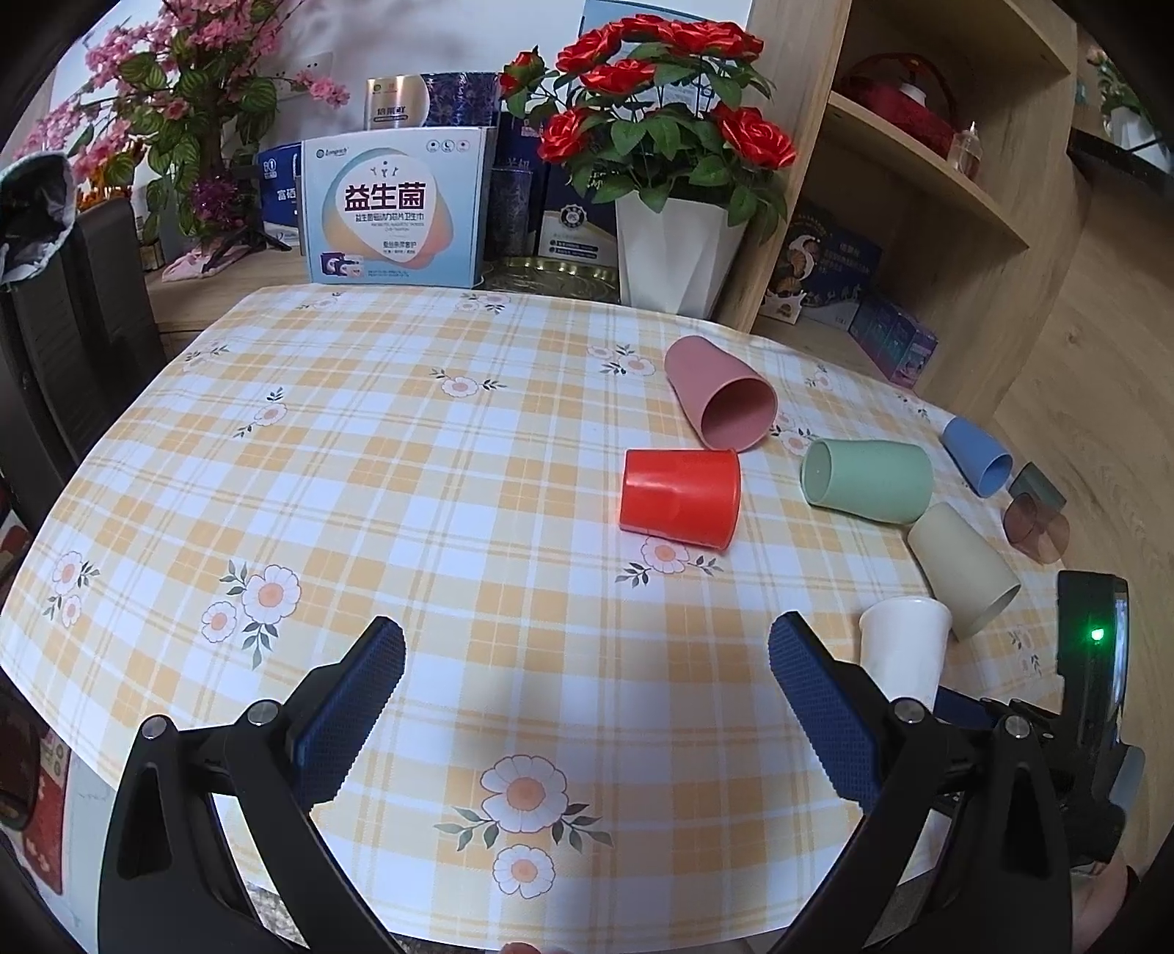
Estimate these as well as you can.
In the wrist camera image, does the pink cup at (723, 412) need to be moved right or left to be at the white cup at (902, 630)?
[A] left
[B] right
B
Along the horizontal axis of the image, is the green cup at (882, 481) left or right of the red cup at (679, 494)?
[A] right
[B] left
A
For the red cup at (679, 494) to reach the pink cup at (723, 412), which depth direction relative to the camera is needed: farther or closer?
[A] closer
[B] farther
B
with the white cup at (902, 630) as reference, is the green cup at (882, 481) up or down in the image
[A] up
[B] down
A
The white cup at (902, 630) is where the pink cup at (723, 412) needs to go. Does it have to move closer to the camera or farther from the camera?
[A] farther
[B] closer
B
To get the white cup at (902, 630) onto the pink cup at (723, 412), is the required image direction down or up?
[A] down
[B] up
B
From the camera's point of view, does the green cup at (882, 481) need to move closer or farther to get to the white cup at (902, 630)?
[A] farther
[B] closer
B
